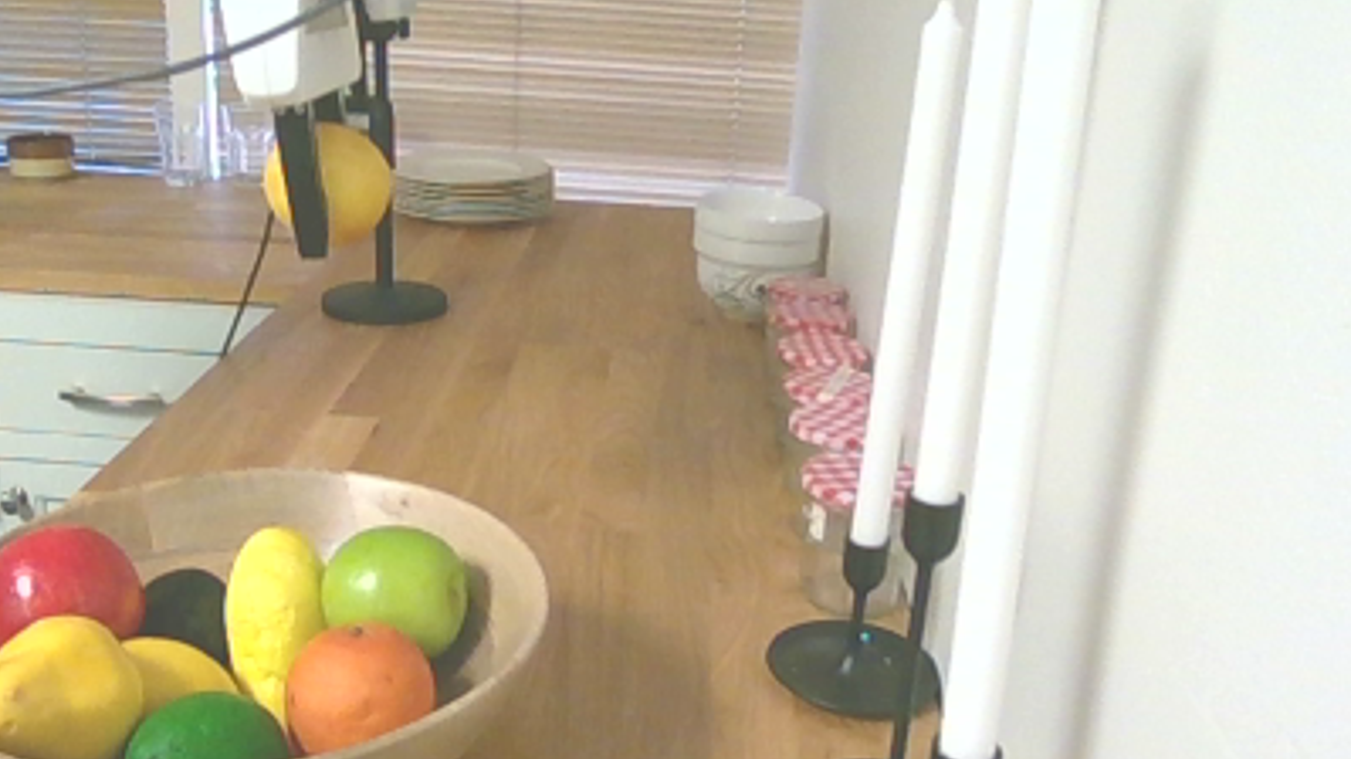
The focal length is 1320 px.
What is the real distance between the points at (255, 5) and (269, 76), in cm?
4.0
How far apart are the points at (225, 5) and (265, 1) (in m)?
0.024
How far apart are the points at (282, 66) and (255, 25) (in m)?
0.027
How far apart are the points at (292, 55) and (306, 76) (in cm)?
2.6
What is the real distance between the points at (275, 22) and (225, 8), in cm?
3.0
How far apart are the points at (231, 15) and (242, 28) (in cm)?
0.9
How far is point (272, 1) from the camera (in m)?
0.746
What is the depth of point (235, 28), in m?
0.749
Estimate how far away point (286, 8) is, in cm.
74.6
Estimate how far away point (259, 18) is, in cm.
74.7
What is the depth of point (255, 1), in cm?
74.7
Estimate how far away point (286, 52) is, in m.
0.750
